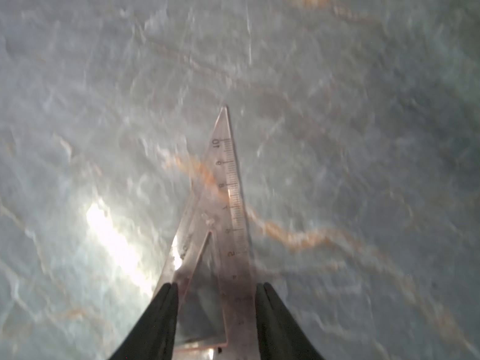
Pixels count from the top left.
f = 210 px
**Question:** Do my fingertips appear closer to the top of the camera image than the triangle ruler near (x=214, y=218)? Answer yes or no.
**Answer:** No.

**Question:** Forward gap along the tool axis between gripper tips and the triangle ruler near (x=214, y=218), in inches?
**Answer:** About 0.8 in, forward only.

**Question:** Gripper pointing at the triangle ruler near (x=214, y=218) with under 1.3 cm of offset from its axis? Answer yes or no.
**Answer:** no

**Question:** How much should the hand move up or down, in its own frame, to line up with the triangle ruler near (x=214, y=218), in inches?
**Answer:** Move the gripper 1.1 in up.

